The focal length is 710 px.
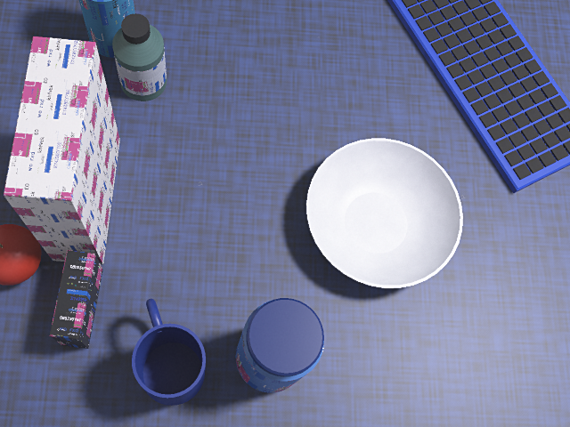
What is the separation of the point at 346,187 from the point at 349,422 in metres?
0.267

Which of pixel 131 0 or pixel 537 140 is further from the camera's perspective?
pixel 537 140

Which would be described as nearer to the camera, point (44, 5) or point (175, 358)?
point (175, 358)

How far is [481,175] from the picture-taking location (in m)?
0.878

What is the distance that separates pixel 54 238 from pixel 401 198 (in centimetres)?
39.9

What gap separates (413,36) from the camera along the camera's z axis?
3.033 feet

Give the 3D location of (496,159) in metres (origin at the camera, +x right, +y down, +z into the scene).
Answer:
(0.257, -0.065, 0.875)

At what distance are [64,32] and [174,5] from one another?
5.59 inches

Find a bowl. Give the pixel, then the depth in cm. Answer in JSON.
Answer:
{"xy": [385, 213], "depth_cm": 84.4}

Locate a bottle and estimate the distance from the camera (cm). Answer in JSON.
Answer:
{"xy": [140, 59], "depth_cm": 77.7}

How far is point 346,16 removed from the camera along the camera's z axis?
931 mm

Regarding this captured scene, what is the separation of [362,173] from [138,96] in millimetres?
284

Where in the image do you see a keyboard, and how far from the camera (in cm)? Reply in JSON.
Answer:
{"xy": [499, 86], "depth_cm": 90.2}

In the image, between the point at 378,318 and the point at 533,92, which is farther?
the point at 533,92

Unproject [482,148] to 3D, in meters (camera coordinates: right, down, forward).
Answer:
(0.244, -0.081, 0.891)

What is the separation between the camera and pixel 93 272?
728 millimetres

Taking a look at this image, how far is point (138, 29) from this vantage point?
2.478 ft

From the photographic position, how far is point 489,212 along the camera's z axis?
0.864 metres

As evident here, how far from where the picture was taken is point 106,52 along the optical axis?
85.6 centimetres

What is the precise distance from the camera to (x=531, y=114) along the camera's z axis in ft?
2.935

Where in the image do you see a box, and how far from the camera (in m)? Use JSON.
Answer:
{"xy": [77, 300], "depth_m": 0.705}
